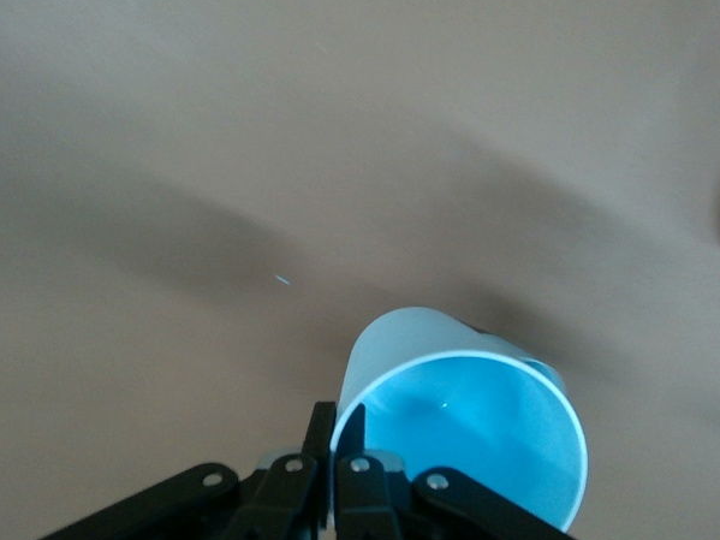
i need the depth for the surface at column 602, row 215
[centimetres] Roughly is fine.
About 43 centimetres
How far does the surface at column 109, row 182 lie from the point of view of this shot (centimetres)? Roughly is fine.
About 38 centimetres
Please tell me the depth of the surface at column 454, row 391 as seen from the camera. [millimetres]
About 220 millimetres
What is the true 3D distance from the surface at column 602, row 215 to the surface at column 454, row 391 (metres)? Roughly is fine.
About 0.29 metres
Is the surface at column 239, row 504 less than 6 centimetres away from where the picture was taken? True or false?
False
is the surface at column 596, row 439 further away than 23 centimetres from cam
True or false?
True
